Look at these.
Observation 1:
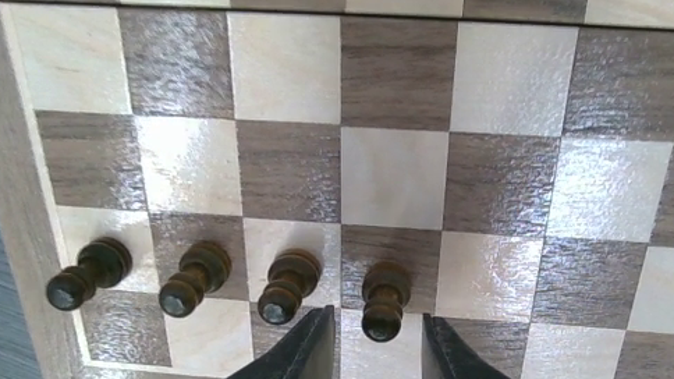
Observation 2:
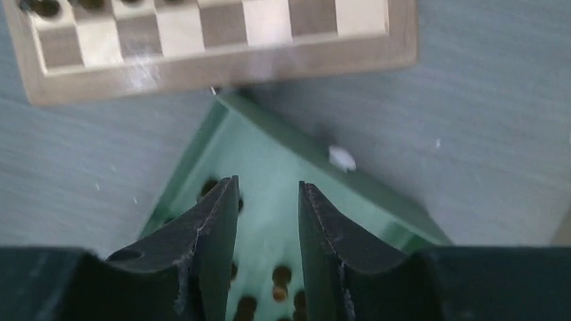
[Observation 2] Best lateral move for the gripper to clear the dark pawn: right.
